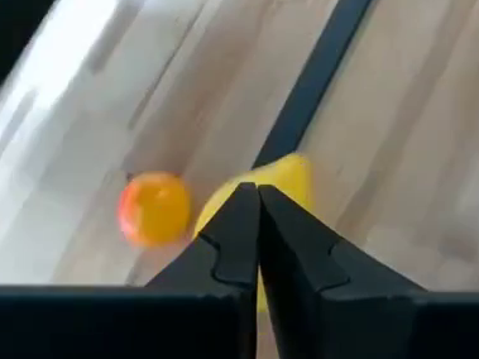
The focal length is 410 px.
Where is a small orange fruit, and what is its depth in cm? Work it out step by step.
Pixel: (154, 199)
Edges: (154, 172), (154, 245)
Apparent span = 245 - 172 = 73 px
True span ≈ 3.3 cm
Distance = focal length * true span / apparent span = 410 * 3.3 / 73 = 18.5 cm
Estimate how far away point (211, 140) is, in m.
0.206
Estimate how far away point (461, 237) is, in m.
0.144
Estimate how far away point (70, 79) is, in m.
0.274
